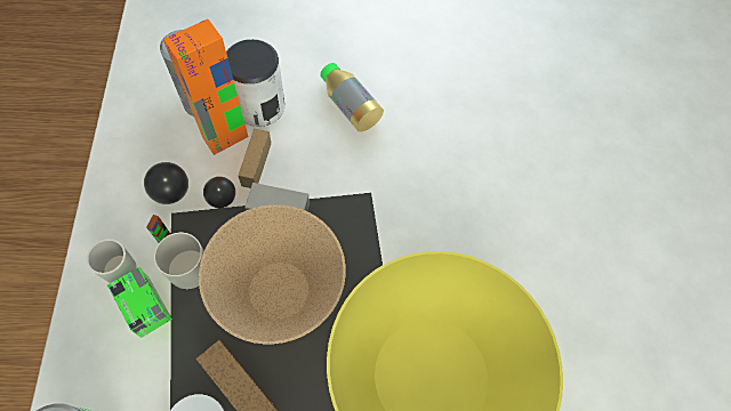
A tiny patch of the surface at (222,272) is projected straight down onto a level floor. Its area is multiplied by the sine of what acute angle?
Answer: 29 deg.
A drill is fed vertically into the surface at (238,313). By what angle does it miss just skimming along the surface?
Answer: 29 deg.
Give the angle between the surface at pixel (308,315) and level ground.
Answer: 61 deg.
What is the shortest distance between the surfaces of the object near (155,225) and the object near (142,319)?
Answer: 4 centimeters.
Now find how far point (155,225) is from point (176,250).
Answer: 5 centimeters.
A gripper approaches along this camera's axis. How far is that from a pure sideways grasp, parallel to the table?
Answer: 65 deg.
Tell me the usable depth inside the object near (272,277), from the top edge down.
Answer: 8 centimeters.
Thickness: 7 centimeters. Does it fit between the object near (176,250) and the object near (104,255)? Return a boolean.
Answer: False
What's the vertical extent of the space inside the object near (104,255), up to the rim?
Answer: 5 centimeters.
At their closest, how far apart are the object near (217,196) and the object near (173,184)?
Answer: 2 centimeters.
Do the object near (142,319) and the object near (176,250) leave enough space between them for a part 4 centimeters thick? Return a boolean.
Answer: False
